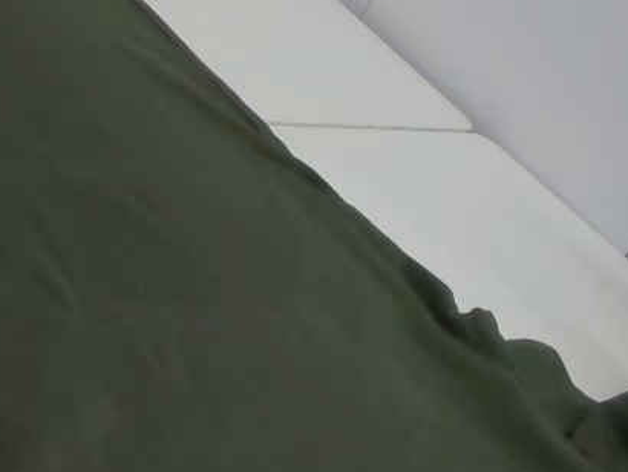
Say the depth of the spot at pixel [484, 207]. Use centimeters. 78 cm
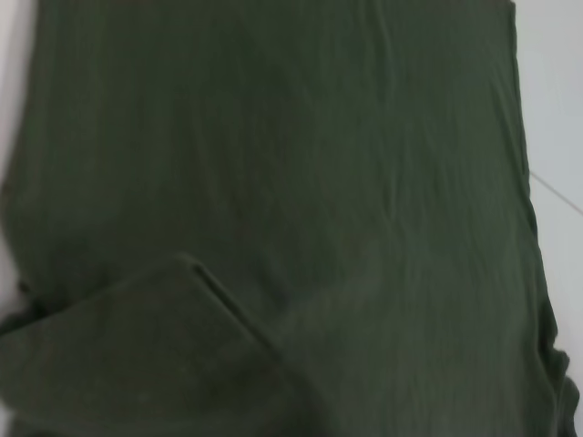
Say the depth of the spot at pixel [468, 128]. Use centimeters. 51 cm
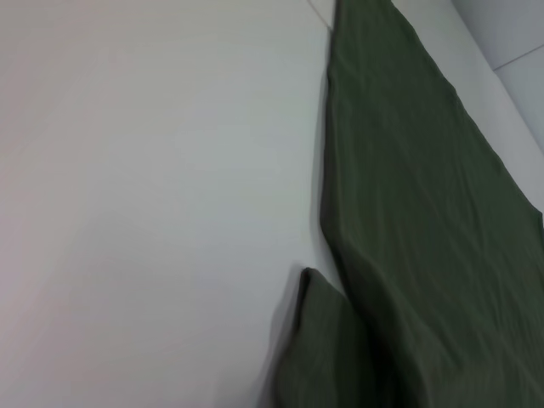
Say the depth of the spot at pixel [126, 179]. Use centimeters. 19 cm
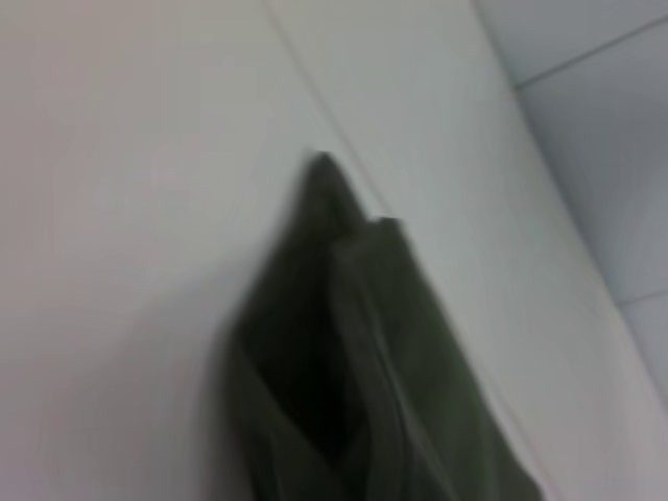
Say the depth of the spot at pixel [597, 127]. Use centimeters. 86 cm
